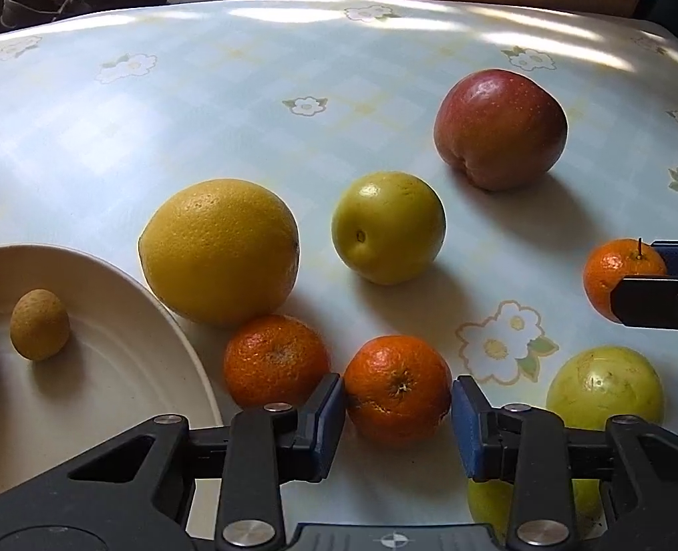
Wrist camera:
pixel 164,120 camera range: 278 millimetres
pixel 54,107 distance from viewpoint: 285 millimetres
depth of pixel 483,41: 367 millimetres
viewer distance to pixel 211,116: 283 millimetres
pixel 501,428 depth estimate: 107 millimetres
